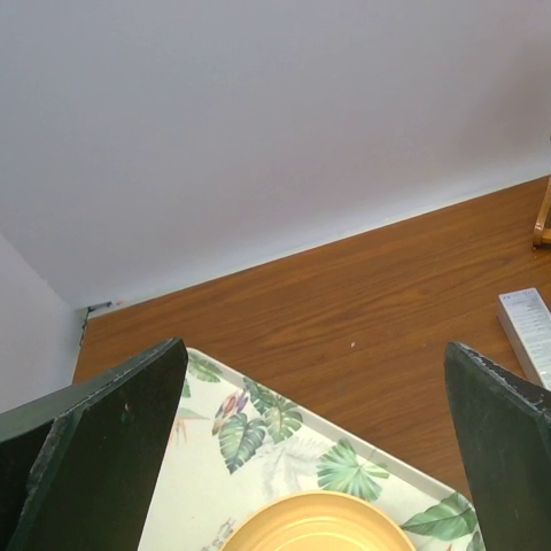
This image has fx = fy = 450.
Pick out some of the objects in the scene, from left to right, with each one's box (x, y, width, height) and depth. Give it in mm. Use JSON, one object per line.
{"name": "leaf print tray", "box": [139, 349, 345, 202], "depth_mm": 487}
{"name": "yellow plate", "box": [222, 490, 192, 61], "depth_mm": 405}

